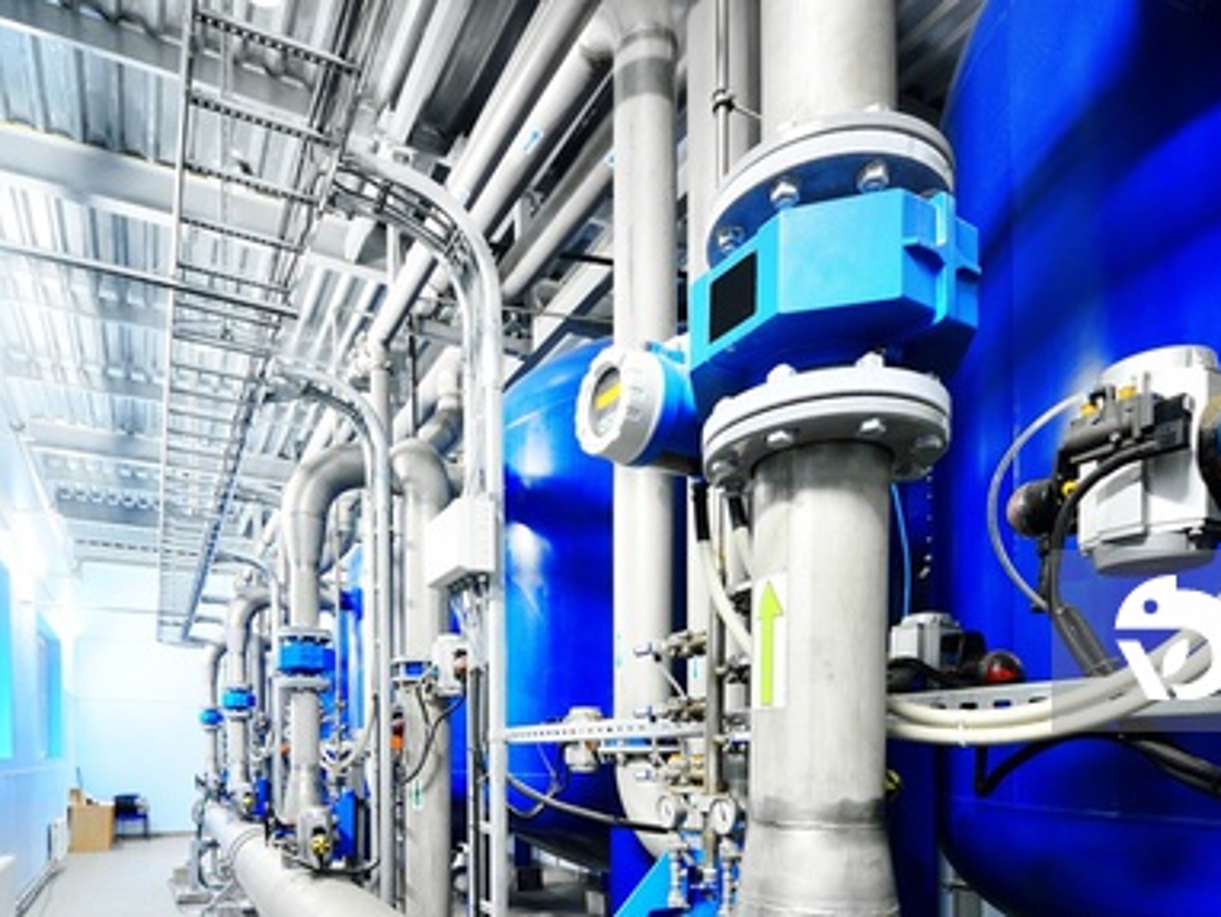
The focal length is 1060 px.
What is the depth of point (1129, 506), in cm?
116.5
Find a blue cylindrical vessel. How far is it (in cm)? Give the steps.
Pixel: (557, 595)
Edges: (557, 359), (564, 851)
Size in the image = sqrt((564 - 557)**2 + (851 - 359)**2) = 492 px
True size ~ 152.8 cm
Depth = focal length * true size / size in the image = 1060 * 152.8 / 492 = 329.2 cm
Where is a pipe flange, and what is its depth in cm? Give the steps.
Pixel: (829, 420)
Edges: (704, 432), (947, 407)
Size in the image = sqrt((947 - 704)**2 + (432 - 407)**2) = 244 px
True size ~ 29.2 cm
Depth = focal length * true size / size in the image = 1060 * 29.2 / 244 = 126.9 cm
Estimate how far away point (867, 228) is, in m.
1.25
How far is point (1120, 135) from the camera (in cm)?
141.4
